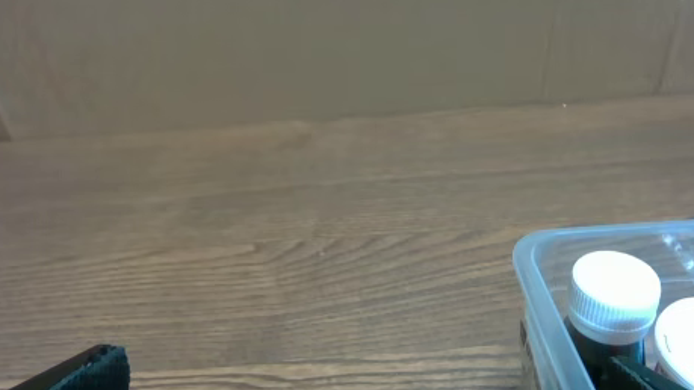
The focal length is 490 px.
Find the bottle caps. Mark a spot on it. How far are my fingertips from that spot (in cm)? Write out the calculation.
Where the fingertips would meet: at (357, 375), depth ~ 9.5 cm
Bottle caps: at (616, 295), depth ~ 17.0 cm
Forward = object depth - fingertip depth = 17.0 - 9.5 = 7.5 cm
Right of the fingertips ~ 8.9 cm
Down from the fingertips ~ -0.1 cm
Straight-line distance = sqrt(forward**2 + right**2 + down**2) = sqrt(7.5**2 + 8.9**2 + (-0.1)**2) = 11.6 cm
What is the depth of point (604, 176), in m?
0.452
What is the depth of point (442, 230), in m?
0.396
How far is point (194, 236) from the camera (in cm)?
40.9
